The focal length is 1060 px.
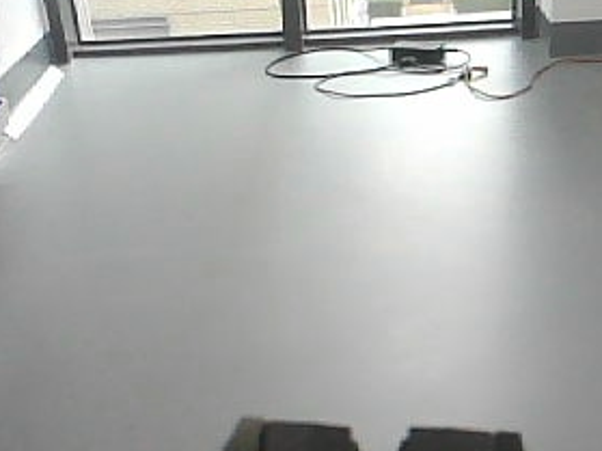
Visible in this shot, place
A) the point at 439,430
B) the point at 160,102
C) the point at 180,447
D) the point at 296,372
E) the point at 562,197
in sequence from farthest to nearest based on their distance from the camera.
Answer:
1. the point at 160,102
2. the point at 562,197
3. the point at 296,372
4. the point at 180,447
5. the point at 439,430

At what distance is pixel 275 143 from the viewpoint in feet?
9.510

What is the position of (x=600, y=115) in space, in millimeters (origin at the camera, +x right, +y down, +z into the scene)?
(815, -299, 2875)

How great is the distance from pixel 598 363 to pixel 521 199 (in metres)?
0.710

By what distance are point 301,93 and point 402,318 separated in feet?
4.733

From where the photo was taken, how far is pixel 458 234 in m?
2.283

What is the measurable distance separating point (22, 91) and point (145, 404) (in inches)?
73.02

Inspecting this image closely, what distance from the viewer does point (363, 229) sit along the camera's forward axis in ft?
7.707

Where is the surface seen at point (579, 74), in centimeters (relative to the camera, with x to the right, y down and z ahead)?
(84.2, -45.7, 320.8)

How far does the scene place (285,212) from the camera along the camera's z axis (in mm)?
2474

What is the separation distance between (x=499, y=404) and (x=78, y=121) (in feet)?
6.280

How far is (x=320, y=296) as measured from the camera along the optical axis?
6.815 feet

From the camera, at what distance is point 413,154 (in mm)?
2741

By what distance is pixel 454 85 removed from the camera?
10.572ft

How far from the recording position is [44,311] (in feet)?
6.957

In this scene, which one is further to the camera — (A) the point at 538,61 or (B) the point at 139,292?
(A) the point at 538,61

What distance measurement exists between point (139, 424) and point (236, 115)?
1.550 metres

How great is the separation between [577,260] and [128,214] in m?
1.054

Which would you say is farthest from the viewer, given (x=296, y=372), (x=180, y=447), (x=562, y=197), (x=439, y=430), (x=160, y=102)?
(x=160, y=102)

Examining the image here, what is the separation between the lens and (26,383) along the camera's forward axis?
188.1 centimetres

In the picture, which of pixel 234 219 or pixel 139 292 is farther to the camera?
pixel 234 219

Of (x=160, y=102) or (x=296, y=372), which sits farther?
(x=160, y=102)

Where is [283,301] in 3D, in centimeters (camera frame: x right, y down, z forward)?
(-3.3, 14.8, 208.1)
